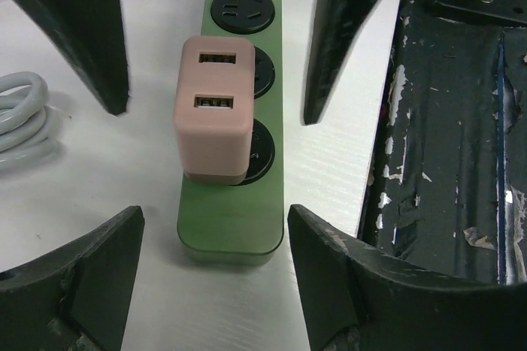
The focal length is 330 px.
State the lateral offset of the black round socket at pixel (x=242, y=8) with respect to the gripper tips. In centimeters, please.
right: 1.5 cm

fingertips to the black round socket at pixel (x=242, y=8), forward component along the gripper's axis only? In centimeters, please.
10.8 cm

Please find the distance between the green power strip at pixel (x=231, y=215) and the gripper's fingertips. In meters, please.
0.013 m

